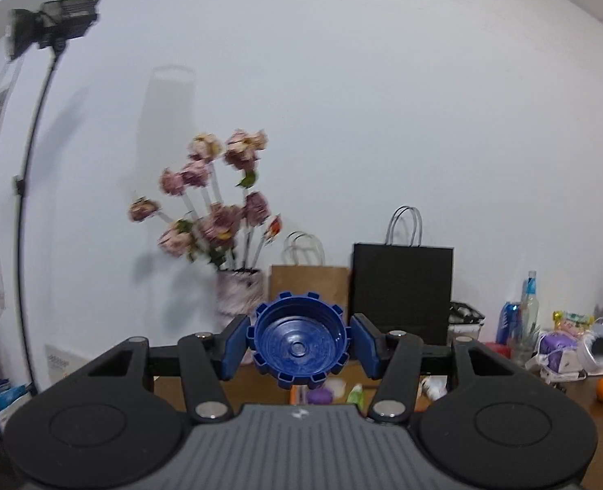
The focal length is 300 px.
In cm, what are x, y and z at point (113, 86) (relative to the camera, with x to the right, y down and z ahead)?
(-71.9, -60.9, 88.3)

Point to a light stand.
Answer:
(21, 186)

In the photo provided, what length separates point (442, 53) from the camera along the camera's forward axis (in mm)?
812

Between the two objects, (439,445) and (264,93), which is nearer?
(439,445)

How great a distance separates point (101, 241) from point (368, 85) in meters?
1.013

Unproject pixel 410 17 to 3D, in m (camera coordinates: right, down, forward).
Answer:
(0.395, -0.823, 0.820)

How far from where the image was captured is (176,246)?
632mm

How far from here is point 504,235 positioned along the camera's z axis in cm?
79.7

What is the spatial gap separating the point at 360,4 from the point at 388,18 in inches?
4.68

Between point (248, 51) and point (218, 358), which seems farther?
point (248, 51)

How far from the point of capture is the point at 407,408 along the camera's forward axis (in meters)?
0.060

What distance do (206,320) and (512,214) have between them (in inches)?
39.69

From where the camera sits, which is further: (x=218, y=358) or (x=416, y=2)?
(x=416, y=2)

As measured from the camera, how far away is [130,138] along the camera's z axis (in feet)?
2.868

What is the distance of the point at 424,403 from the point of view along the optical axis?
0.528m

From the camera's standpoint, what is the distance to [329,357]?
0.143 meters

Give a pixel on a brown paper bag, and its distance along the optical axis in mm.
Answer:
(309,283), 778 mm

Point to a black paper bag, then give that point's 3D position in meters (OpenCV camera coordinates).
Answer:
[402, 293], at (0.245, 0.117, 0.708)

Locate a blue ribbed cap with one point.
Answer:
(299, 342)

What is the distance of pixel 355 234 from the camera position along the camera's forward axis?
32.57 inches

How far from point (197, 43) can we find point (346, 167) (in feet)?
2.305
